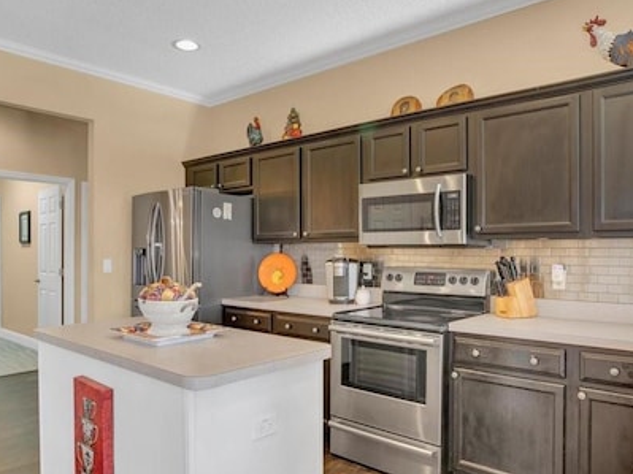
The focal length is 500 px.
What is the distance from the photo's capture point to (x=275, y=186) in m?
4.08

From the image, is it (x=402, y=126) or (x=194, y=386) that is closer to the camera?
(x=194, y=386)

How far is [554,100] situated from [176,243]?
281 centimetres

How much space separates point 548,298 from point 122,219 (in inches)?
138

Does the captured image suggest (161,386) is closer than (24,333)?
Yes

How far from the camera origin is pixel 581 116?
2572 mm

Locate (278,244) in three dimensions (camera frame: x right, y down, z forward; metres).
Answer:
(-0.34, 0.07, 4.38)

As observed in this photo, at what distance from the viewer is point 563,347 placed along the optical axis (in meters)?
2.34

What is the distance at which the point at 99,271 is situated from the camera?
4303mm

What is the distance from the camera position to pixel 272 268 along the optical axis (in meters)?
4.21

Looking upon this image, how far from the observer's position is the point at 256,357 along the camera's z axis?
5.53 ft

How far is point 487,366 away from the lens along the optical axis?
8.33 ft

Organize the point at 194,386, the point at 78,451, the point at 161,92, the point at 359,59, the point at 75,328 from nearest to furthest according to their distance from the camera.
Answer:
1. the point at 194,386
2. the point at 78,451
3. the point at 75,328
4. the point at 359,59
5. the point at 161,92

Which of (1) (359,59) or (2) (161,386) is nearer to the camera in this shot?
(2) (161,386)

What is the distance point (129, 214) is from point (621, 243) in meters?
3.82

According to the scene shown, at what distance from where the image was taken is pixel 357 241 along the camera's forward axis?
352 centimetres

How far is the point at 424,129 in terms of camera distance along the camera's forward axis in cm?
316

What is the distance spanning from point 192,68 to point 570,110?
3003 millimetres

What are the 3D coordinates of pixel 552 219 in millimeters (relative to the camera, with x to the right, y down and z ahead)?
(1248, -90, 2659)

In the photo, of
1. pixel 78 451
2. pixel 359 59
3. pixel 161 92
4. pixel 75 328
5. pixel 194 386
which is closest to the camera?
pixel 194 386

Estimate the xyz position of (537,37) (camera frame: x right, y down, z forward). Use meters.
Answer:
(1.33, -1.20, 3.07)

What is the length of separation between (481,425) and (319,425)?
1.11 meters

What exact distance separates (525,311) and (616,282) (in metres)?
0.49
